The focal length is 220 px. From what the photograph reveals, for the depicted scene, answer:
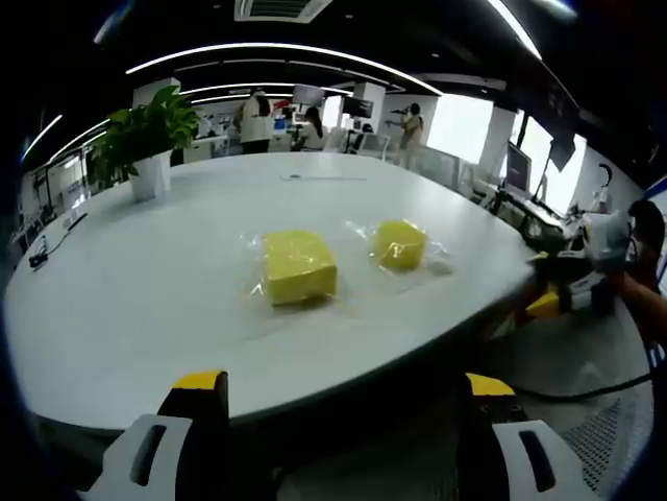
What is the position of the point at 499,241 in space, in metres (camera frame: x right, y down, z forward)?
(0.423, -0.085, 0.493)

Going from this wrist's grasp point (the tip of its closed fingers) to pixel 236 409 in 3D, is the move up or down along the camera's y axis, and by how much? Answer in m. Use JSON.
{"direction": "down", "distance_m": 0.053}

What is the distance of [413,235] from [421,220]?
0.20 metres

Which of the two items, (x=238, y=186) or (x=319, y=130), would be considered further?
(x=319, y=130)

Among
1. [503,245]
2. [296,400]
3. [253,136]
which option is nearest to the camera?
[296,400]

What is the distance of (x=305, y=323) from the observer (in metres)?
0.21

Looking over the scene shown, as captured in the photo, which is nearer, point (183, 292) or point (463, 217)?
point (183, 292)

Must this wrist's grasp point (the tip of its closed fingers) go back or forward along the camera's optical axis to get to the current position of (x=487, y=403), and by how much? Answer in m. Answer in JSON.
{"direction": "back", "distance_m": 0.061}

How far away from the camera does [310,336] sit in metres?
0.20

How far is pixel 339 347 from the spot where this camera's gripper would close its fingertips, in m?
0.07

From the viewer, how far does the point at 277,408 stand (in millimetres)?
140

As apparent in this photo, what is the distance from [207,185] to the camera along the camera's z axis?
1.664 feet

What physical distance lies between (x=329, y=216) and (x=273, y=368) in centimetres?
31.0

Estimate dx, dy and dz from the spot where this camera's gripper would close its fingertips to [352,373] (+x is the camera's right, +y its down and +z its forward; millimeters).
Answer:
(9, 35, 51)

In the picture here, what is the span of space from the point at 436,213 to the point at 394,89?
6.46 m

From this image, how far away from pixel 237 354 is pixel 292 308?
76 millimetres

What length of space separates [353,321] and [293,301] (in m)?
0.07

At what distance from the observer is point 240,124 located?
2.06m

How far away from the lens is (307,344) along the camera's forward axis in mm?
191

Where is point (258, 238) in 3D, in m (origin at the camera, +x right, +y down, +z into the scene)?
(-0.132, -0.052, 0.318)

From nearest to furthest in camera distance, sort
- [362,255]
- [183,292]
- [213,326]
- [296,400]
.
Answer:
[296,400], [213,326], [183,292], [362,255]

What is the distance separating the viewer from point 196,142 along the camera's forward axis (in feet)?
6.77

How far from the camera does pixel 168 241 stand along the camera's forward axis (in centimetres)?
27.8

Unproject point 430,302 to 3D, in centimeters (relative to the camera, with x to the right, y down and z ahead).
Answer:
(10.8, 3.7, 26.1)

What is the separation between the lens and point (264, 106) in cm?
191.3

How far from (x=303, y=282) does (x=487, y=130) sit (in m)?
5.23

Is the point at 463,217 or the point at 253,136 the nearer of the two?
the point at 463,217
